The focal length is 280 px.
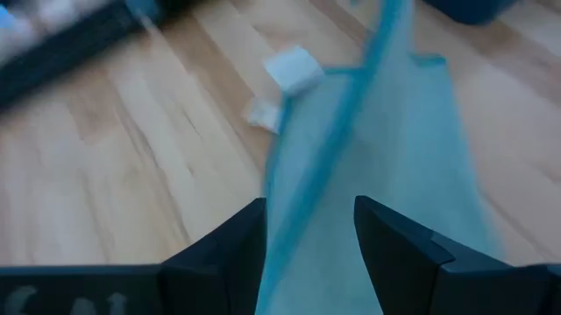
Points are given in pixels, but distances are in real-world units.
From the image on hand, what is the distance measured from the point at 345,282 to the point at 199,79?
0.776 ft

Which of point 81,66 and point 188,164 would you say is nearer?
point 188,164

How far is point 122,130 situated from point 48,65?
146 millimetres

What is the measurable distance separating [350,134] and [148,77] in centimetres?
22.8

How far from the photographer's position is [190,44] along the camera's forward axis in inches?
12.59

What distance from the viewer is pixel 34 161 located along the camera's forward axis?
293mm

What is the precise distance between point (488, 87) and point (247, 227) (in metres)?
0.251

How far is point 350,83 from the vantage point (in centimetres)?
26.0

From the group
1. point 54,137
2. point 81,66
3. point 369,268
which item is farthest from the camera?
point 81,66

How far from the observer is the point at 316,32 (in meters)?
0.292

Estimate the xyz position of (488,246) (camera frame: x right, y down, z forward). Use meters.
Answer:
(0.138, 0.058, 0.188)

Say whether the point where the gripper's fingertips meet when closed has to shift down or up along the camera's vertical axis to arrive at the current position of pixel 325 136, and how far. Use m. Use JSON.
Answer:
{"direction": "up", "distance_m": 0.039}

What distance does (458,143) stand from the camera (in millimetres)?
219

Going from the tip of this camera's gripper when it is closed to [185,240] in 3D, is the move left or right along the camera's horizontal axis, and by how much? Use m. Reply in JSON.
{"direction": "left", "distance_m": 0.090}

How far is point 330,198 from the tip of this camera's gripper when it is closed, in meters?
0.115

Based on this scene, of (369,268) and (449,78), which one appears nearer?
(369,268)

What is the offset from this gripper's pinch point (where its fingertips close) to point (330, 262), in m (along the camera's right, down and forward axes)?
(0.023, 0.054, 0.093)

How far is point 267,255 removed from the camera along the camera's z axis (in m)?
0.212

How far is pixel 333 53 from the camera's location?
0.277 metres

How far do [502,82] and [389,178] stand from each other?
0.128m

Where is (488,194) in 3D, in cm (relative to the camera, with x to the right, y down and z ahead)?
(14.7, 2.5, 20.1)

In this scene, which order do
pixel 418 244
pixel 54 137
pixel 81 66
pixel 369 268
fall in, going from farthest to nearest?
pixel 81 66
pixel 54 137
pixel 369 268
pixel 418 244

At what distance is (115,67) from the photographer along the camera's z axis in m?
0.328

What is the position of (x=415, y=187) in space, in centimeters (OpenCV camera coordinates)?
(9.9, 2.1, 21.2)

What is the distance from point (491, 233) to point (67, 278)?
0.762 ft

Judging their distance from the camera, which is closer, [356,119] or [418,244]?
[418,244]

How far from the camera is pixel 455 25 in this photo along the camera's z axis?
0.264 metres
